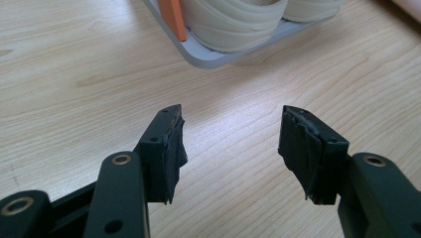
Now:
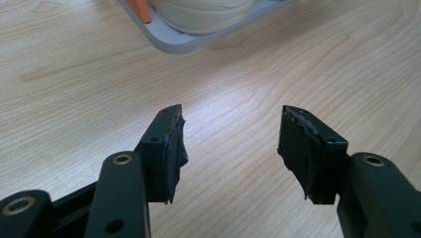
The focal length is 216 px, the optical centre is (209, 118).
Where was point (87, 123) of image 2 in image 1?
[128, 125]
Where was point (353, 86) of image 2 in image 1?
[372, 105]
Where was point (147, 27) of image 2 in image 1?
[182, 44]
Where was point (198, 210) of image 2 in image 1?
[221, 209]
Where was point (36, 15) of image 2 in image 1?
[91, 32]
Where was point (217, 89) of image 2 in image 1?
[242, 102]
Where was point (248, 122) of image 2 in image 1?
[269, 133]
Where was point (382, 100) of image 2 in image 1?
[402, 120]
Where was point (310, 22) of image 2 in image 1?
[330, 44]
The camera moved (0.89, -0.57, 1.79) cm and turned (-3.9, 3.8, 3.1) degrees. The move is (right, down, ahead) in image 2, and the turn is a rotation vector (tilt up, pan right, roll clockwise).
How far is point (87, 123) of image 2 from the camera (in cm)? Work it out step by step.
Same point in image 1: (128, 125)
Lens distortion: small
Without the rotation = (128, 125) rotated by (3.9, -3.8, -3.1) degrees = (111, 115)
Parallax in x = 111 - 87 = 24 px
Pixels from centre = 111 - 209 = -98 px
Depth = (focal length * move right - pixels from centre * move ahead) / parallax = (216 * 0.89 - (-98) * 1.79) / 24 = (192.24 - (-175.42)) / 24 = 367.66 / 24 = 15.3 cm
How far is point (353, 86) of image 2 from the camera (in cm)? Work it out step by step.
Same point in image 1: (372, 105)
Lens distortion: small
Without the rotation = (372, 105) rotated by (3.9, -3.8, -3.1) degrees = (350, 83)
Parallax in x = 350 - 353 = -3 px, too small to triangulate
Depth: about 22.1 cm
